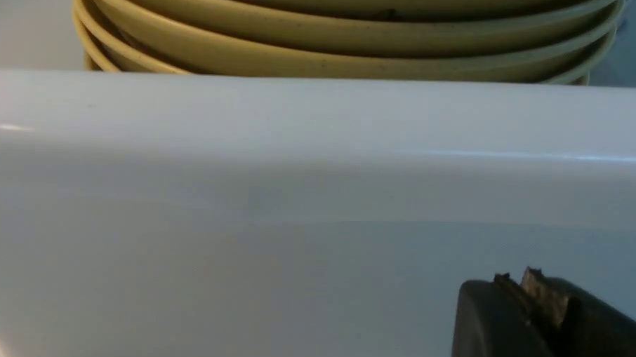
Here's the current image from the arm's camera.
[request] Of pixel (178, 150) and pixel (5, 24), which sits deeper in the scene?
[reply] Pixel (5, 24).
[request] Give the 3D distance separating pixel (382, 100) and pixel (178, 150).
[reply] Approx. 43 mm.
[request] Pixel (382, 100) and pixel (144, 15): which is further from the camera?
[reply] Pixel (144, 15).
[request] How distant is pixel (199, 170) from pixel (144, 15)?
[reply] Approx. 79 mm.
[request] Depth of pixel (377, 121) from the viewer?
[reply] Approx. 129 mm.
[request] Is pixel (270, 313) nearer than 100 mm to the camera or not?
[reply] No.
